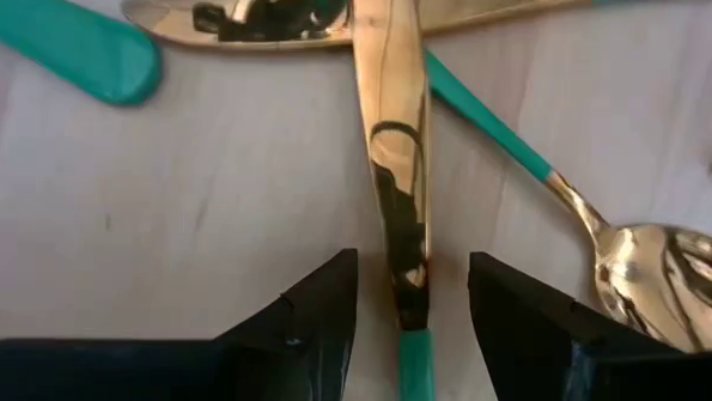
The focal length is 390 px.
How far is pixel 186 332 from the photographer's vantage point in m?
0.100

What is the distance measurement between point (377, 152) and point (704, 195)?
0.322 ft

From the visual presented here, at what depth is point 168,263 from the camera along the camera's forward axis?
0.099 m

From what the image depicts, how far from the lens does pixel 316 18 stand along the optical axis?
9.8 cm

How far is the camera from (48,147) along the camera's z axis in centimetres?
9.9

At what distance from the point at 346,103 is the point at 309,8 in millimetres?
25

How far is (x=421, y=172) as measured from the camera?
0.321 ft

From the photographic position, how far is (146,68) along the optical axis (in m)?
0.098

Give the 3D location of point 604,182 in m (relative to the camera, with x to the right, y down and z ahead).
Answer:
(0.071, -0.005, 0.108)

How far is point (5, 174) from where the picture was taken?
0.099 meters

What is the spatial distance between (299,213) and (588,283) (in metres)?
0.082

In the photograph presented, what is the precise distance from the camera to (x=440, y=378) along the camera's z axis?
4.06 inches

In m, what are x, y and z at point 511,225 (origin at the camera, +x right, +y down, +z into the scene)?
(0.043, 0.007, 0.106)

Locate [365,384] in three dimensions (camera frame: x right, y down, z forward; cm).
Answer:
(0.3, 4.9, 10.2)

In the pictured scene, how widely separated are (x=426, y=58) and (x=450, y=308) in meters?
0.067

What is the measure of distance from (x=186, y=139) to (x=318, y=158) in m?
0.034

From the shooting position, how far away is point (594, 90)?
0.109 meters

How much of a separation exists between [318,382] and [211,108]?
0.072 meters
